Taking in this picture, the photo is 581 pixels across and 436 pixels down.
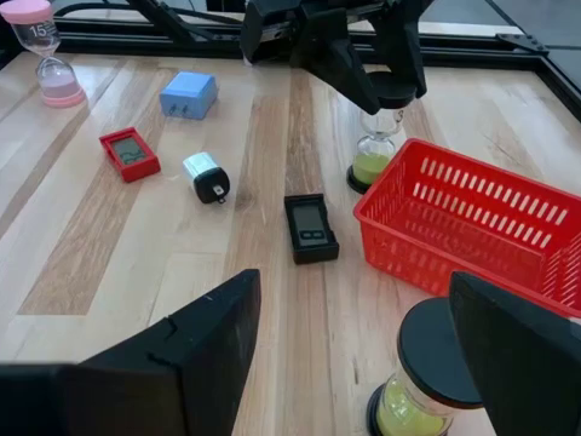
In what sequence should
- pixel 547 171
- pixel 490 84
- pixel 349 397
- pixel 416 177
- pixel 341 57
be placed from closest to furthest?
pixel 349 397
pixel 341 57
pixel 416 177
pixel 547 171
pixel 490 84

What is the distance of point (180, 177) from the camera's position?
0.378 meters

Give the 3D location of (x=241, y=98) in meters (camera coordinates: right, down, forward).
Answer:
(-0.058, -0.144, 0.482)

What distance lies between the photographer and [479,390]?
8.7 cm

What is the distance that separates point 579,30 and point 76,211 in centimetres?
393.6

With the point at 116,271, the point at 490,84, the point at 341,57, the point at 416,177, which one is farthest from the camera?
the point at 490,84

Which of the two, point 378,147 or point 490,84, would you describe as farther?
point 490,84

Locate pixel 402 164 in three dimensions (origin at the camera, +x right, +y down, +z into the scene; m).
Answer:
(0.094, -0.045, 0.324)

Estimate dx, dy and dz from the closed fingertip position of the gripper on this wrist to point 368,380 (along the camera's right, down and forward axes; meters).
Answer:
(0.031, 0.083, 0.135)

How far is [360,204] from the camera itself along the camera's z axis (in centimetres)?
27.6

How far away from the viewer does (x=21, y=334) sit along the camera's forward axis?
267 millimetres

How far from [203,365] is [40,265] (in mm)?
292

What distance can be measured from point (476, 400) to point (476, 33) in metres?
0.647

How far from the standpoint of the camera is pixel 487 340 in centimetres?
8.3

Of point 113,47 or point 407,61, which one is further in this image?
point 113,47

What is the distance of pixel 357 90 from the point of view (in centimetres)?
29.0

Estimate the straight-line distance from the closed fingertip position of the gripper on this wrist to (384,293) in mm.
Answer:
190

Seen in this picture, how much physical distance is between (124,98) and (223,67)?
5.45 inches

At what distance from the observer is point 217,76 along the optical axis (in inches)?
20.50

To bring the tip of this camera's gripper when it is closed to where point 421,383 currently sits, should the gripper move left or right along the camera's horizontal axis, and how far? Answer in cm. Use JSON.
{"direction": "right", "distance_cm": 3.1}

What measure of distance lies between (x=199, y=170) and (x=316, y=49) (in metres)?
0.138

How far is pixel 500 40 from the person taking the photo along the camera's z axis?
58.0 centimetres

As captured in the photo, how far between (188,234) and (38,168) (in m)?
0.174

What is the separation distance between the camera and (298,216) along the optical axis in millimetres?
327

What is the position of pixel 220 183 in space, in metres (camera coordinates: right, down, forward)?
(-0.059, -0.030, 0.344)

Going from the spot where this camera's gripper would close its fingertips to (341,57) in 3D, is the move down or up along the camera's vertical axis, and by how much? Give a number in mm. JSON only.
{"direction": "up", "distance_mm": 135}

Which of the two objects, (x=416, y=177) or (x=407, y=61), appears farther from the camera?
(x=416, y=177)
